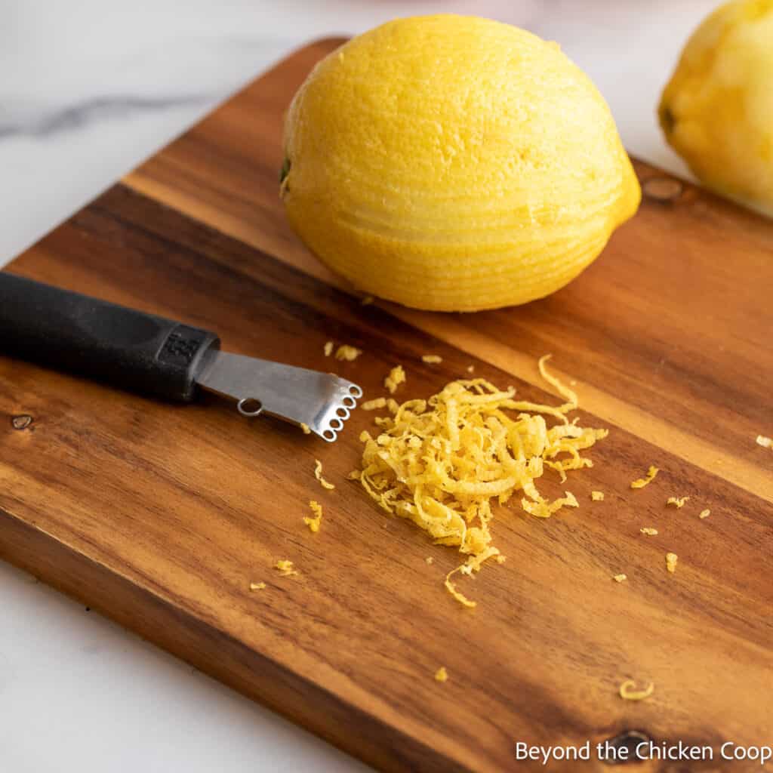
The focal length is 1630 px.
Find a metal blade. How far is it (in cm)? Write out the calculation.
Location: (281, 392)
Edge pixels: (202, 371), (351, 409)
Size in the image = sqrt((351 - 202)^2 + (409 - 371)^2) = 154 px
Real size ≈ 3.4 cm
Distance = focal length * real size / size in the image = 1630 * 3.4 / 154 = 36.0 cm
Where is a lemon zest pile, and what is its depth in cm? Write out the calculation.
Location: (471, 461)
Edge pixels: (368, 491), (605, 431)
Size in the image = sqrt((605 - 368)^2 + (491 - 431)^2) = 244 px
Real size ≈ 5.3 cm
Distance = focal length * real size / size in the image = 1630 * 5.3 / 244 = 35.4 cm
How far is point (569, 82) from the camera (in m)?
0.364
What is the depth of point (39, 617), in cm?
35.2
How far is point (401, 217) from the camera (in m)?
0.356
